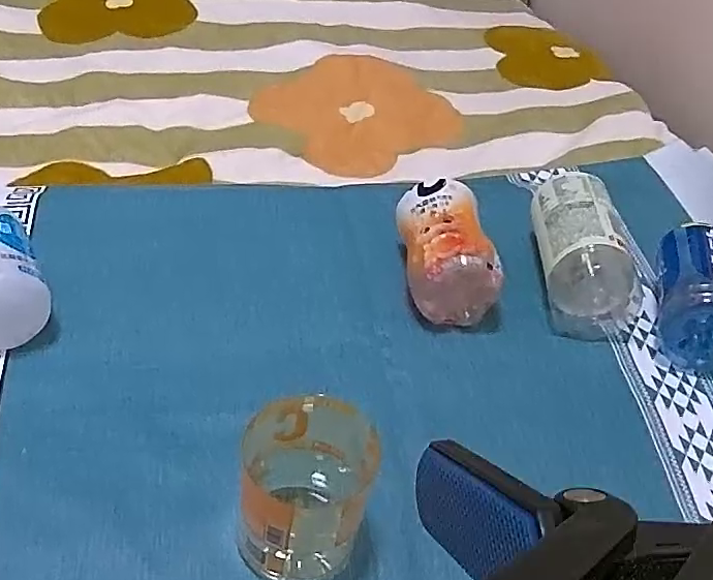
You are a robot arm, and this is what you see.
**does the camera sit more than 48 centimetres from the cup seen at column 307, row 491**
No.

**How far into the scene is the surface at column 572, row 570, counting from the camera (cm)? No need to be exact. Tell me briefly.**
Looks like 8 centimetres.

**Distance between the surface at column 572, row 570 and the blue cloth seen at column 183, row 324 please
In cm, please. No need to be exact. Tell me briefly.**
Roughly 41 centimetres.

